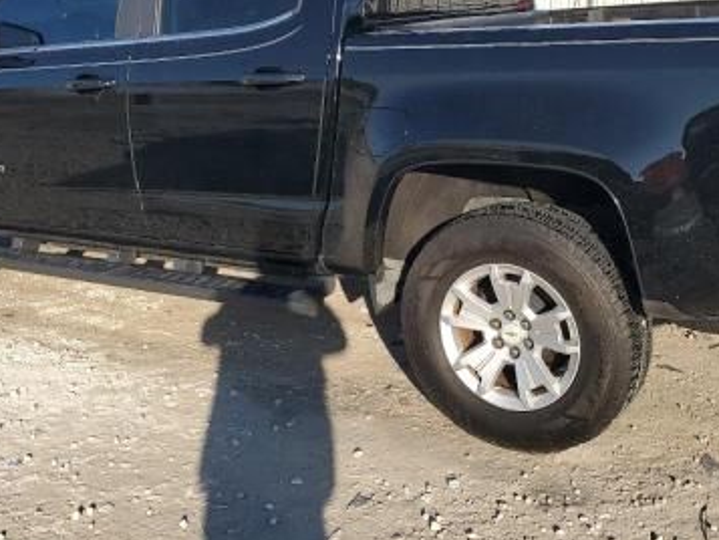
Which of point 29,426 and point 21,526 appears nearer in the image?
point 21,526

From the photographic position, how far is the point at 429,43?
11.0 ft

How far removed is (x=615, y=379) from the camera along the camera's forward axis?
3288 millimetres

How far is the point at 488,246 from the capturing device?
3.41m

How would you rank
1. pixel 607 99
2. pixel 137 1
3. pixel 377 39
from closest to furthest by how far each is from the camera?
pixel 607 99
pixel 377 39
pixel 137 1

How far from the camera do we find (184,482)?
3.44 meters

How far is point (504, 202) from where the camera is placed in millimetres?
3539

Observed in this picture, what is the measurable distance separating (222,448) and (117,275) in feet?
3.69

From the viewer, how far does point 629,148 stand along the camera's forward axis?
300 centimetres

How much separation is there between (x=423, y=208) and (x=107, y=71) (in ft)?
5.12

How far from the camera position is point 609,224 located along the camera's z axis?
3.45 meters

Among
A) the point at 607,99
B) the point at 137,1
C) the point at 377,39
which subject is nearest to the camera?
the point at 607,99

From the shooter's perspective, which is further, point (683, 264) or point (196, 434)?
point (196, 434)

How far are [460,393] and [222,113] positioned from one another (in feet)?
4.76

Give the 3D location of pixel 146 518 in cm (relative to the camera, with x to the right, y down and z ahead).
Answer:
(-68, 79, 323)

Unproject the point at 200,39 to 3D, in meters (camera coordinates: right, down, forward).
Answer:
(-0.65, -0.95, 3.99)

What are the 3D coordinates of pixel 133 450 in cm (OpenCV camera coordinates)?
(-83, 66, 369)

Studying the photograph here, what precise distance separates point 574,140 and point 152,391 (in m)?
2.13

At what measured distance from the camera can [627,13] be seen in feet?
15.6

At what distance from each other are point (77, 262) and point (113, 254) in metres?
0.18

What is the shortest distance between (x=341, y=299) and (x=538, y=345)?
6.60 feet

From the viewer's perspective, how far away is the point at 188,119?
4014 mm

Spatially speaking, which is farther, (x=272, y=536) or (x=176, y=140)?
(x=176, y=140)
